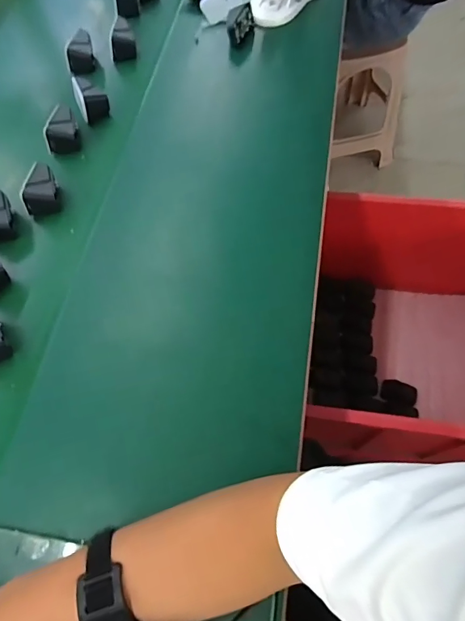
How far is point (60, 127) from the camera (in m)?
0.595
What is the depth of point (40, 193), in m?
0.541
